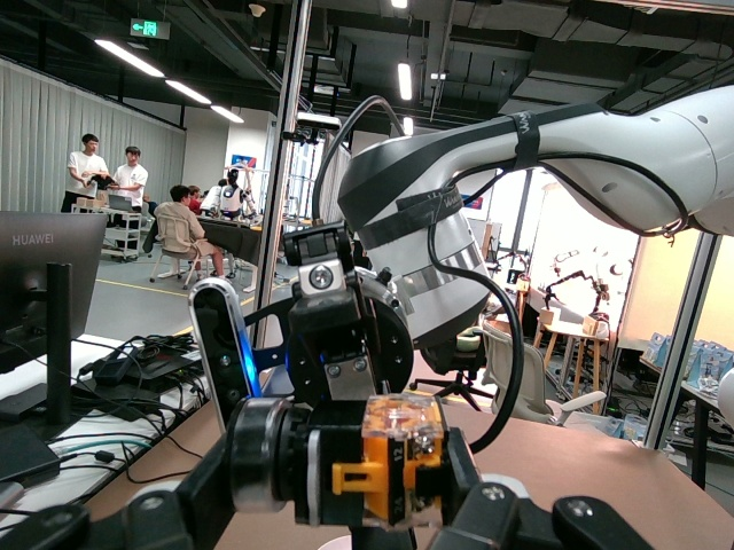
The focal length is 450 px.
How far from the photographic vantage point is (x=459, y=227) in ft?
1.242

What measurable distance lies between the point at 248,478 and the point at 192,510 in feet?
0.063

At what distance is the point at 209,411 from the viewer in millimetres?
1064

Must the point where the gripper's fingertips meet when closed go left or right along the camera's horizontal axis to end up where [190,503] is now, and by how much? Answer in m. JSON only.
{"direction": "left", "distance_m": 0.037}

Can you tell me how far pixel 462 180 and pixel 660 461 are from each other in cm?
109.5

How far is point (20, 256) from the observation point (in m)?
0.826

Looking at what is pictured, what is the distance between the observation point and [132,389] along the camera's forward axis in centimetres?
106.2

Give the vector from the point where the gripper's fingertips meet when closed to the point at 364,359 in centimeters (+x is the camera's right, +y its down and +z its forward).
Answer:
(0.7, -2.1, 6.7)

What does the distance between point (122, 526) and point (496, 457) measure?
1.040 meters

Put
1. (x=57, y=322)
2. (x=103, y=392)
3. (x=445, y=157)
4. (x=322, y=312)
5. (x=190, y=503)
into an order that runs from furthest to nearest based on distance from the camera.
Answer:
(x=103, y=392)
(x=57, y=322)
(x=445, y=157)
(x=322, y=312)
(x=190, y=503)

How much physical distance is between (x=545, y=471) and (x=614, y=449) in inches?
11.47

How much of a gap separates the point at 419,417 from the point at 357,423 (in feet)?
0.066

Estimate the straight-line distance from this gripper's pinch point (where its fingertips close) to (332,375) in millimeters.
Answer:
67

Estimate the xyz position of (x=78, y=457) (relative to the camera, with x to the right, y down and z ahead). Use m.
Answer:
(-0.540, 0.329, 0.815)

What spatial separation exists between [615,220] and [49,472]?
3.092ft

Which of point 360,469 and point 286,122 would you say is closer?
point 360,469

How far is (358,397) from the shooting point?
0.752 feet

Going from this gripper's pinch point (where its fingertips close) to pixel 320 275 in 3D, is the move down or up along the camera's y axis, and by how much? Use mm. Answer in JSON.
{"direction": "up", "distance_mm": 65}

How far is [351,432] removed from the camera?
13.4 cm

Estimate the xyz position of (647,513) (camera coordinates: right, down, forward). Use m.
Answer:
(0.549, 0.464, 0.873)

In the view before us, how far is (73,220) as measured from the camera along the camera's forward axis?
3.149 ft

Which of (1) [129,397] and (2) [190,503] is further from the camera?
(1) [129,397]

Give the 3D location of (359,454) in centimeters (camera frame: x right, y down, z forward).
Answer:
(-0.3, 5.2, 13.2)

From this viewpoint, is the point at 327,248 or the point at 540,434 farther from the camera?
the point at 540,434

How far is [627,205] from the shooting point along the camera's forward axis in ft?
1.277

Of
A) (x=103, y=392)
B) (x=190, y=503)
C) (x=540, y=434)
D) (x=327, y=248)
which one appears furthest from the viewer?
(x=540, y=434)

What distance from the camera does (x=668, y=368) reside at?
126.7 centimetres
